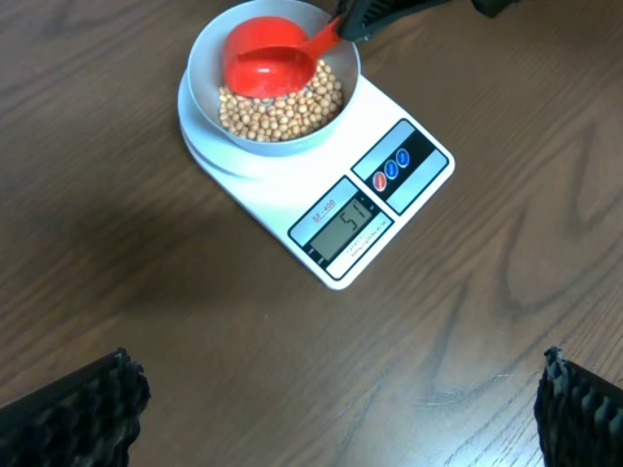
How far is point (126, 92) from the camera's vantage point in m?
0.391

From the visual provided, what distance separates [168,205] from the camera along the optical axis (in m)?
0.360

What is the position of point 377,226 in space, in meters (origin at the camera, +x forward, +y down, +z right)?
(0.334, -0.006, 0.053)

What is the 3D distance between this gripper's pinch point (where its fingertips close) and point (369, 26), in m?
0.232

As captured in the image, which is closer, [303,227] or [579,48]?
[303,227]

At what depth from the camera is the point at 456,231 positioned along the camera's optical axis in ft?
1.143

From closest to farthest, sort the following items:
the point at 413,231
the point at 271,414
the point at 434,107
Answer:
the point at 271,414, the point at 413,231, the point at 434,107

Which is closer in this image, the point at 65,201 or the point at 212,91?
the point at 212,91

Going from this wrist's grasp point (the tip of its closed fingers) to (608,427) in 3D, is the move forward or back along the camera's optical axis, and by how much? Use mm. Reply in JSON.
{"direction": "back", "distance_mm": 24}

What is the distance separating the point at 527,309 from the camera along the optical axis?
0.329m

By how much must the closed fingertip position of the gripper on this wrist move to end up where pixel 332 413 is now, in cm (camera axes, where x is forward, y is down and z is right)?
(21.7, 10.0, 1.0)

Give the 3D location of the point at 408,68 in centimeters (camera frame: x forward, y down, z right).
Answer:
(39.5, -15.8, 9.2)

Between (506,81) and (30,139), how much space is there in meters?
0.434

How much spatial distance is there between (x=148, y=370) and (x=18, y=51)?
318 millimetres

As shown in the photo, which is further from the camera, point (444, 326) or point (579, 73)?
point (579, 73)

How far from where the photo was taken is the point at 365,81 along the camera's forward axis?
36.4cm

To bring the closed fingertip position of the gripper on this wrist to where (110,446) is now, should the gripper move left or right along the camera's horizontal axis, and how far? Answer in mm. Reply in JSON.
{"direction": "left", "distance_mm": 48}

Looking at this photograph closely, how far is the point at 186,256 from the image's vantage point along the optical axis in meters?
0.348

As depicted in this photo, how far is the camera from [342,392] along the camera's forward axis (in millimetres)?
315

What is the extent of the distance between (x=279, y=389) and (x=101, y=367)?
0.810 feet

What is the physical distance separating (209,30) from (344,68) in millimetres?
101

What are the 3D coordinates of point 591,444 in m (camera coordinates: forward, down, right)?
(0.077, 0.041, 0.054)

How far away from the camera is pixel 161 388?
0.320 metres

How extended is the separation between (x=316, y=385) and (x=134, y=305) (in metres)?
0.154

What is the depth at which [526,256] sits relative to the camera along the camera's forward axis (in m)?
0.341

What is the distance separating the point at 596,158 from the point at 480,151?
10.9cm

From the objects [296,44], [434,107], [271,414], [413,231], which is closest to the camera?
[296,44]
